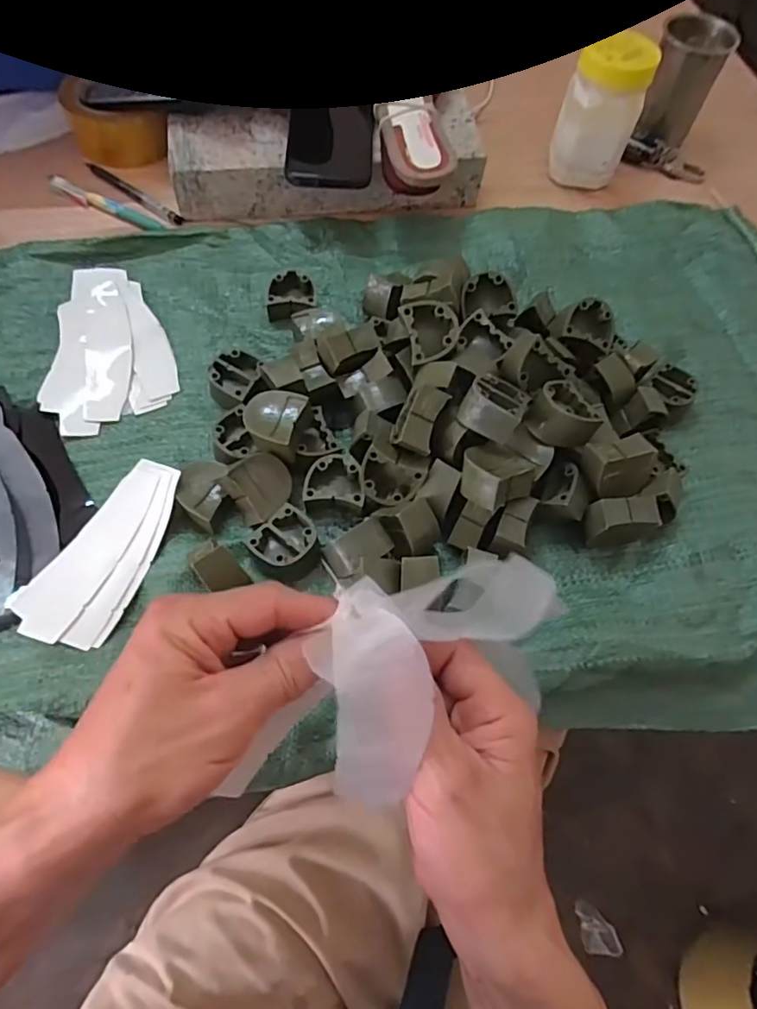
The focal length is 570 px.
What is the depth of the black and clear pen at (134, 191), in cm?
56.6
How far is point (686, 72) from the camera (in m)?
0.58
